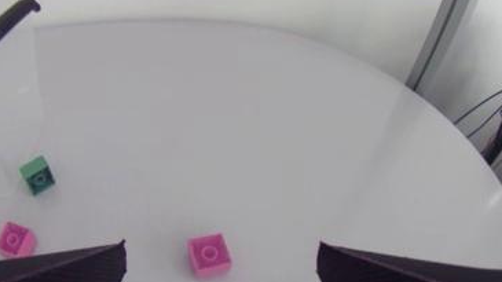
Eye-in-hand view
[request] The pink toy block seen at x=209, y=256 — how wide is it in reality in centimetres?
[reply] Best guess: 3.4 cm.
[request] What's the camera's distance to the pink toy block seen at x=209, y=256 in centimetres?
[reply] Somewhere near 27.1 cm.
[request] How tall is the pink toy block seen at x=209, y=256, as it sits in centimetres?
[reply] I'd say 2.1 cm.
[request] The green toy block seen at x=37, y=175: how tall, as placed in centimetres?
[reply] It's 3.0 cm tall.
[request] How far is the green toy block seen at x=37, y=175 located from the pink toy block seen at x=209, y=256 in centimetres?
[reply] Roughly 20.0 cm in a straight line.
